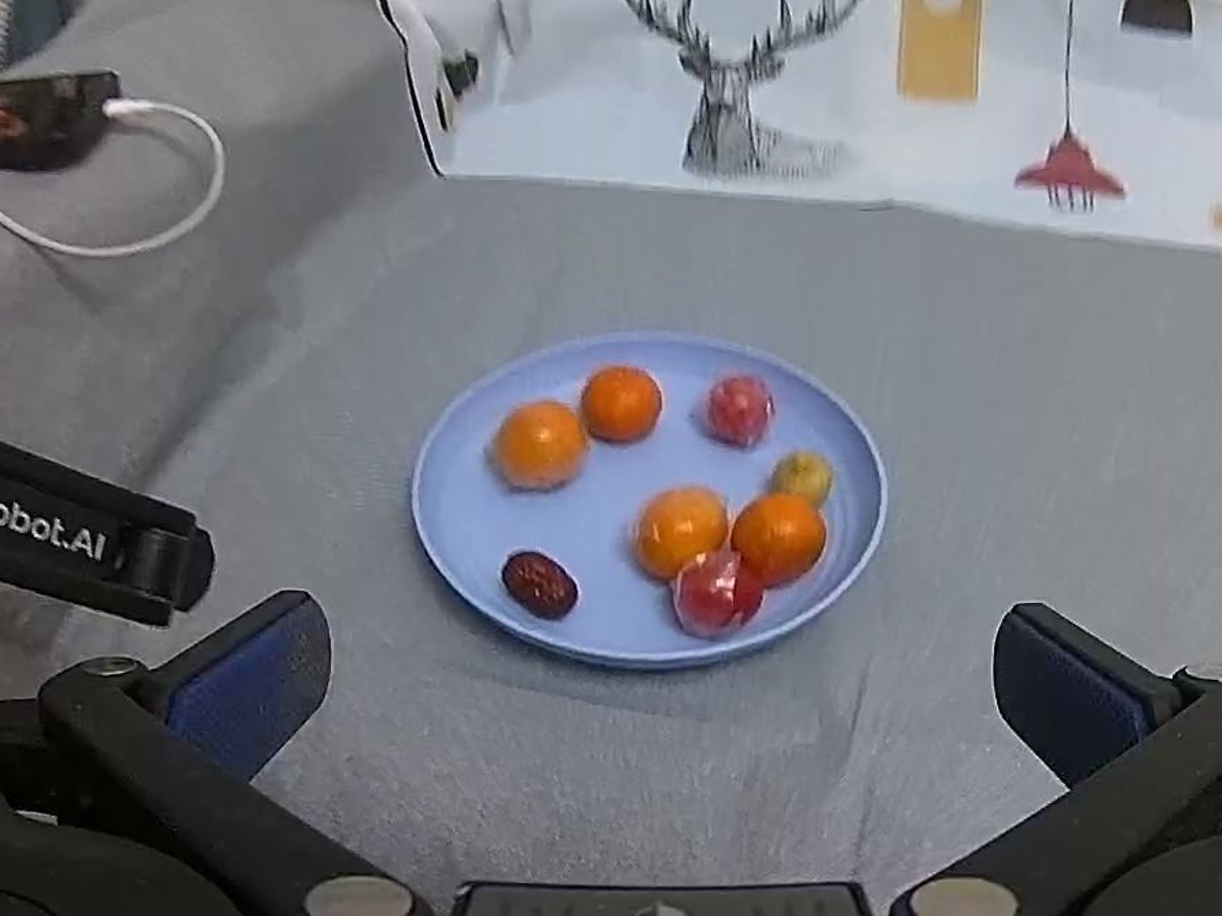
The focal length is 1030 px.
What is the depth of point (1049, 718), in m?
0.109
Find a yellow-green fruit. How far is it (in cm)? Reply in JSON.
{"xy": [806, 475], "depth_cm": 42.9}
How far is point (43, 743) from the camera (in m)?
0.075
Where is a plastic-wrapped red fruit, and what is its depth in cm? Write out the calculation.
Pixel: (714, 593)
Edge pixels: (674, 615), (755, 574)
Size in pixels = sqrt((755 - 674)**2 + (615 - 574)**2) = 91 px
Real size ~ 3.4 cm
Distance from the camera = focal length * real size / size in pixels = 1030 * 3.4 / 91 = 38.5 cm
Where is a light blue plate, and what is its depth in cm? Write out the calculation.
Pixel: (622, 624)
Edge pixels: (412, 501), (884, 501)
Size in pixels = 884 - 412 = 472 px
Real size ~ 19.5 cm
Distance from the camera = focal length * real size / size in pixels = 1030 * 19.5 / 472 = 42.6 cm
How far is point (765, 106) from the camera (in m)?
0.728
